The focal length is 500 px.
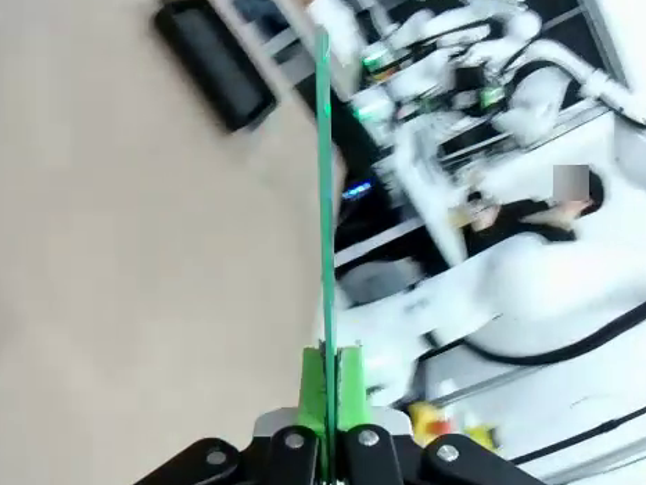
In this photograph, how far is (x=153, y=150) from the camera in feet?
1.394

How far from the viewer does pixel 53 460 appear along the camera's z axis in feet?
0.737

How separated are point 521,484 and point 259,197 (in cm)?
49.5

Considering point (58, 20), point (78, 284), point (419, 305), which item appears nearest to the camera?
point (78, 284)

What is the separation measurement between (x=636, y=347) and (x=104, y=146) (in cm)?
304.9

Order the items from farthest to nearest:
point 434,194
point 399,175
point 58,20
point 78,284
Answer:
1. point 434,194
2. point 399,175
3. point 58,20
4. point 78,284

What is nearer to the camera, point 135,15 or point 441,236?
point 135,15

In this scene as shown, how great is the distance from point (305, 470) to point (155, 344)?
266mm

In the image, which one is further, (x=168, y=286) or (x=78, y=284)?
(x=168, y=286)

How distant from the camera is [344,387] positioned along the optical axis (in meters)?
0.130

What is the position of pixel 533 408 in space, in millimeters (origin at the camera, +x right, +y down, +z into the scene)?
(1245, 988, 2701)

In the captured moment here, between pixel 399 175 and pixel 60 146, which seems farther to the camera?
pixel 399 175

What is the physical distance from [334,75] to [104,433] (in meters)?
1.505

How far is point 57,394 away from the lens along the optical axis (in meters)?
0.248

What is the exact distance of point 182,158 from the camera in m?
0.460

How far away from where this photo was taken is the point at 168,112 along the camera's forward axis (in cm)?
46.7

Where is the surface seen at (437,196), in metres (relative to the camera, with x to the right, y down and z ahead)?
(0.503, -0.205, 2.169)

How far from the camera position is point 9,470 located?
199mm

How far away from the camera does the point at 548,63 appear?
2.458ft

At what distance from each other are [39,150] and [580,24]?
4.896 metres

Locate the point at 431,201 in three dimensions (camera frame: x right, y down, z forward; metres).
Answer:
(0.445, -0.167, 2.018)

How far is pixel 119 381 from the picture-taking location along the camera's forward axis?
11.51 inches

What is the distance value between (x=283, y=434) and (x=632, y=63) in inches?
193.50
